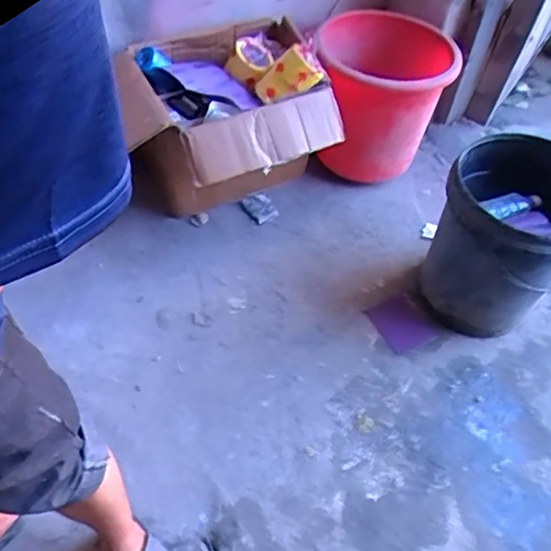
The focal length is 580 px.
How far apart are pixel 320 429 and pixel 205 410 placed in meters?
0.24

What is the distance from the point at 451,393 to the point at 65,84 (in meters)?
1.23

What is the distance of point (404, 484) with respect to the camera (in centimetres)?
115.2

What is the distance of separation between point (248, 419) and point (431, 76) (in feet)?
2.58

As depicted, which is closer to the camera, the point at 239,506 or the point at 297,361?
the point at 239,506

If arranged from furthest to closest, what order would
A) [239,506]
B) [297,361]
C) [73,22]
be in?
[297,361]
[239,506]
[73,22]

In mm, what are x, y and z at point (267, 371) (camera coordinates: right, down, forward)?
(-18, 210, 1273)

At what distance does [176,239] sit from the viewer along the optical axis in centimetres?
150.0

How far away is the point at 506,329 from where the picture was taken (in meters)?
1.32

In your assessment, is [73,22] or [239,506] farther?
[239,506]

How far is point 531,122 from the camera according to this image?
1783 mm

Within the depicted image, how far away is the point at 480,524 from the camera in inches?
44.18

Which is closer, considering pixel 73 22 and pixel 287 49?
pixel 73 22

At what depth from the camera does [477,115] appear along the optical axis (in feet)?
5.11

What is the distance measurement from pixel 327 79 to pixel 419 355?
0.65 metres

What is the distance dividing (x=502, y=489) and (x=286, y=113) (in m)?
0.90

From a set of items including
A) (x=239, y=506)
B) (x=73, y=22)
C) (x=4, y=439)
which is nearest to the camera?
(x=73, y=22)

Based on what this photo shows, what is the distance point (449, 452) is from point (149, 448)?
609 mm

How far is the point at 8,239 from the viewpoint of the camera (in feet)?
0.81

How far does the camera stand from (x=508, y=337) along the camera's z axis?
1.35 metres

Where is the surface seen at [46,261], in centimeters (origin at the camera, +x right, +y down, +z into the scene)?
(-10.8, -0.7, 27.6)

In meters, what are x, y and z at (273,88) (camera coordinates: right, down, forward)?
(-0.005, -0.416, 1.303)

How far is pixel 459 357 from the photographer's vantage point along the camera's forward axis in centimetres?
133.5
